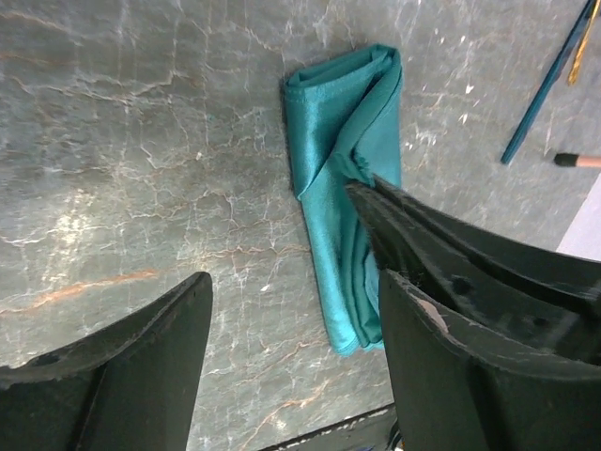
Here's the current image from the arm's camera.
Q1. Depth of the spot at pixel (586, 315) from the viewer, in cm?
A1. About 14.9 centimeters from the camera.

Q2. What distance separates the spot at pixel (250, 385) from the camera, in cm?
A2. Close to 30.2 centimeters.

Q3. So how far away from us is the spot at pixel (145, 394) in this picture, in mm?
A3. Roughly 84 millimeters.

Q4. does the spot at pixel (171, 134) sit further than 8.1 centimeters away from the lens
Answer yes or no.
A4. Yes

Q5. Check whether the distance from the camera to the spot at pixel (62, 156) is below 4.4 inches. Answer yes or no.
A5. No

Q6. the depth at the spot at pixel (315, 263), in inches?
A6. It's roughly 11.1 inches from the lens.

